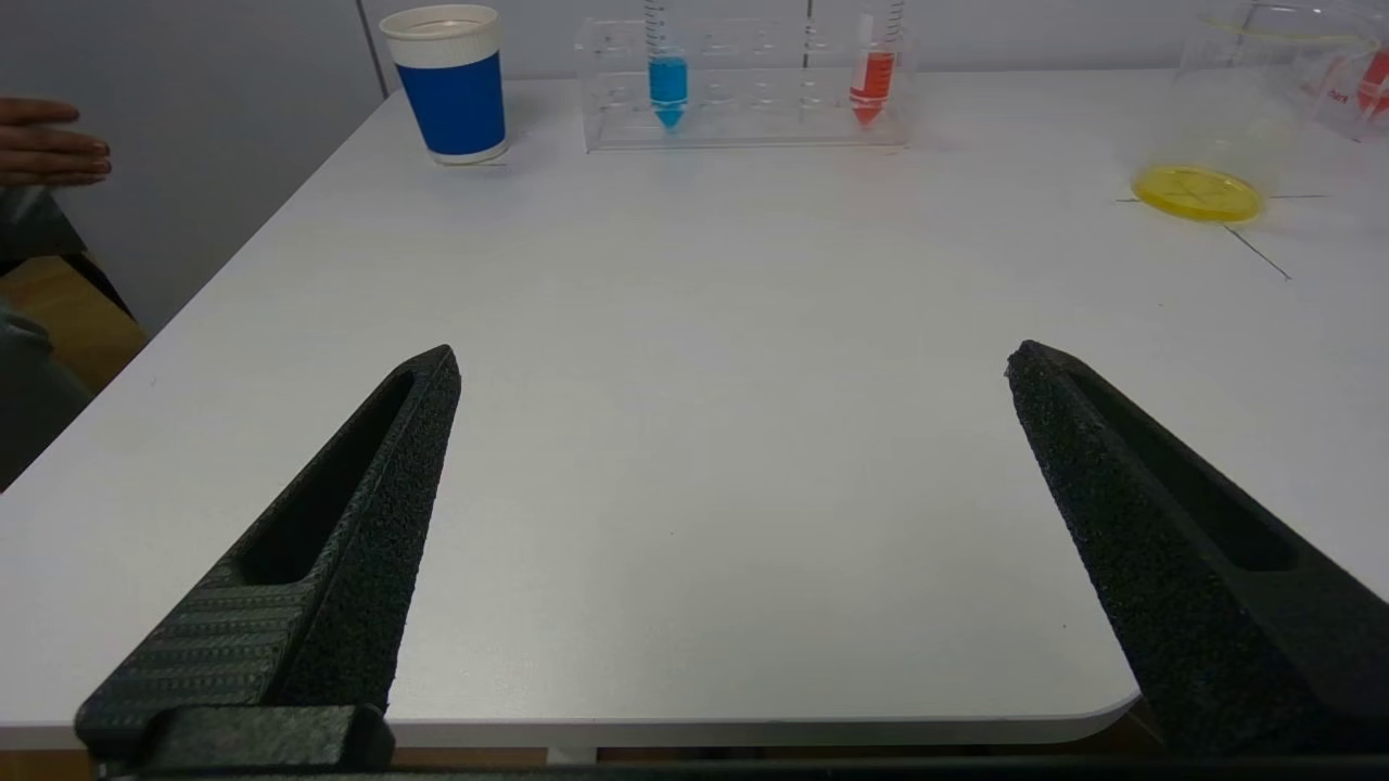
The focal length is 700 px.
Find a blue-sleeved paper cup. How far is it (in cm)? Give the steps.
Pixel: (441, 36)
Endpoints: (405, 91), (500, 77)
Size in the image = √((500 - 405)² + (91 - 77)²) = 96 px
Actual size ≈ 6.4 cm
Distance = focal length × actual size / size in the image = 700 × 6.4 / 96 = 46.7 cm
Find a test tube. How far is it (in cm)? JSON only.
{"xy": [667, 68], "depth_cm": 50.6}
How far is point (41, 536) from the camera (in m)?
0.264
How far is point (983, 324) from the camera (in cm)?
34.9
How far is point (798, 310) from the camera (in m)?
0.362
